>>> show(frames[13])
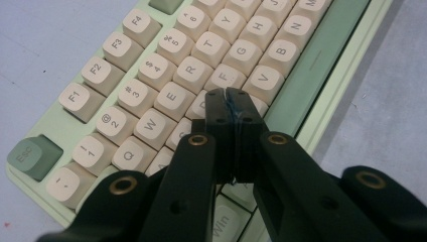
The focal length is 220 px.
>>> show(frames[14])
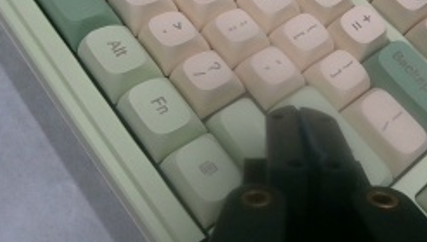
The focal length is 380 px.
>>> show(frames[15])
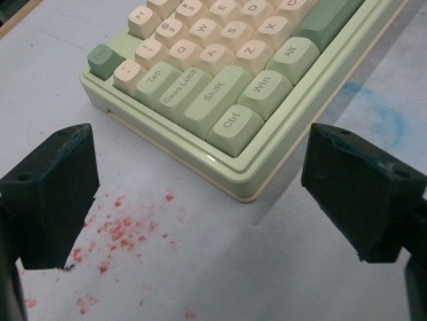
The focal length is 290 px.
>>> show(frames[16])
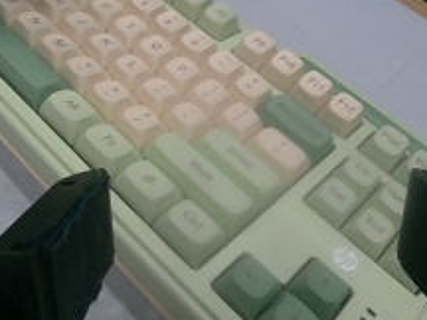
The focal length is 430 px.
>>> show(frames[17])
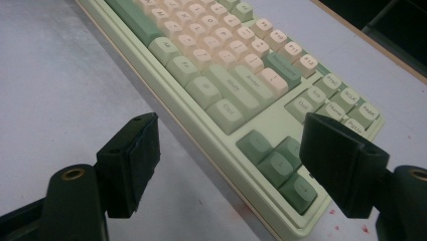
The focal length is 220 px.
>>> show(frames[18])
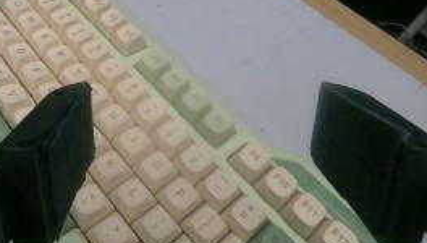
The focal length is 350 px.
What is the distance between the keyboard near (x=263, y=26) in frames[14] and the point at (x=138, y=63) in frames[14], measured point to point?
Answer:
1.8 inches
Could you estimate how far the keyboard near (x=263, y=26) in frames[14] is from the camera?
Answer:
5.2 inches
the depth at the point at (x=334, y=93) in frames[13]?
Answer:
4.6 inches
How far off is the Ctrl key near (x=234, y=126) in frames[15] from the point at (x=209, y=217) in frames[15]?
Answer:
1.8 inches
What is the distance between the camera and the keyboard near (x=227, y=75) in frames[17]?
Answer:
6.5 inches
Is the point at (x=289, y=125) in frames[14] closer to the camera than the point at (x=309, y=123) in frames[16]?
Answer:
yes
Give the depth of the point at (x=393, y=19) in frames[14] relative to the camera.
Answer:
5.3 inches
